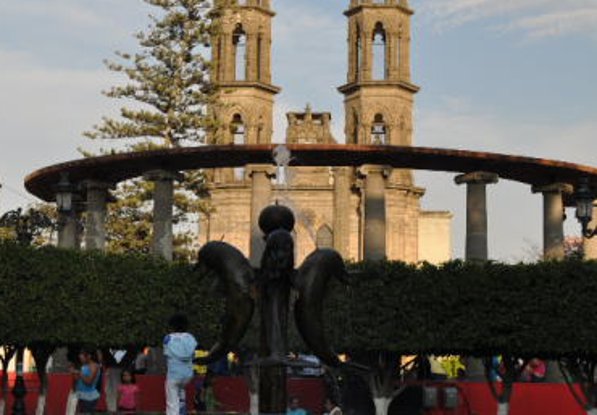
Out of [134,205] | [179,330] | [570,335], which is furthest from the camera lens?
[134,205]

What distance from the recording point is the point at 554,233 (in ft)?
111

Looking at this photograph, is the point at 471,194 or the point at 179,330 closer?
the point at 179,330

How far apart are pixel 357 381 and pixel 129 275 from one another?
264 inches

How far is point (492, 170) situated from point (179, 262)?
44.7 feet

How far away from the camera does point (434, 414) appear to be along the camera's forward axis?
24.0 meters

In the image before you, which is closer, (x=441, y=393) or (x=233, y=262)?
(x=233, y=262)

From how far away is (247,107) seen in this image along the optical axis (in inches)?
2382

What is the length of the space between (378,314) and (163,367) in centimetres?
993

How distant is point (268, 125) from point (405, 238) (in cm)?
1087

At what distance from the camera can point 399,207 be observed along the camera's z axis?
60726 millimetres

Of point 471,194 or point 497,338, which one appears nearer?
point 497,338

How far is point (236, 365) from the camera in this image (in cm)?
3037

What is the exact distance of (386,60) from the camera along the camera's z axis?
205 feet

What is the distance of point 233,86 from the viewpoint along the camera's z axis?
197ft

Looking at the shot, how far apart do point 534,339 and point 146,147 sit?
26.0 m

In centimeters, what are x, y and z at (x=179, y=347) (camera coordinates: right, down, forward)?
(-126, 149, 1058)

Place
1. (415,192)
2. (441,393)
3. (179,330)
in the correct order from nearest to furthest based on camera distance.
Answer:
1. (179,330)
2. (441,393)
3. (415,192)

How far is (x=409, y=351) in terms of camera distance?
2106cm

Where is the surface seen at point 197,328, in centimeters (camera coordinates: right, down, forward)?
(-221, 265, 2184)

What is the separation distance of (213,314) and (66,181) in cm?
438

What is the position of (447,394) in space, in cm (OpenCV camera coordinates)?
(347, 436, 2358)

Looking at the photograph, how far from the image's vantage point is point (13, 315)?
19.5 metres
